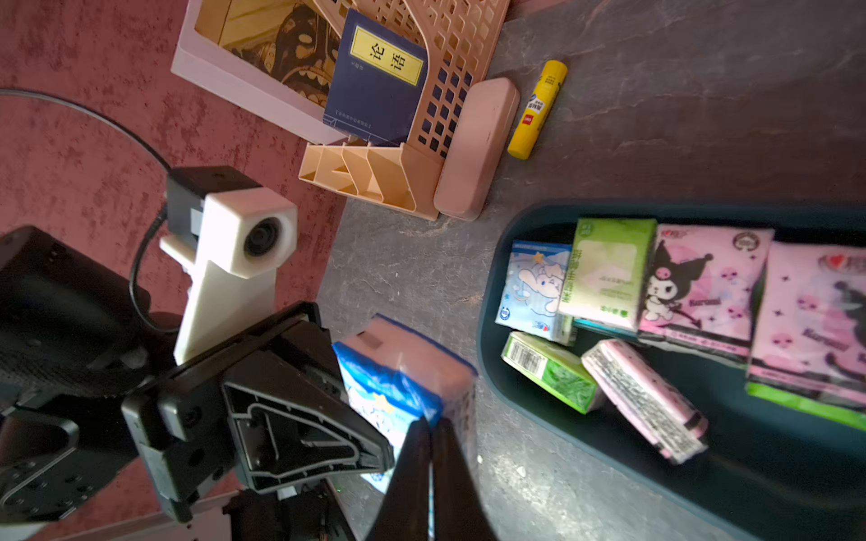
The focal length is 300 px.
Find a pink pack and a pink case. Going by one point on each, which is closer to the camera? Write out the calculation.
Pink pack: pixel (708, 262), depth ≈ 18.3 cm
Pink case: pixel (491, 102), depth ≈ 37.0 cm
Compare the depths: 18.3 < 37.0
Closer to the camera: pink pack
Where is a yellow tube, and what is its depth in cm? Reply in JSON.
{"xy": [555, 70], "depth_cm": 32.5}
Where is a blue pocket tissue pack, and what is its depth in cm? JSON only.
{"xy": [536, 260], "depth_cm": 25.8}
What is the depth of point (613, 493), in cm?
24.2
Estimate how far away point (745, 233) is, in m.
0.175
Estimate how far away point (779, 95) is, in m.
0.218
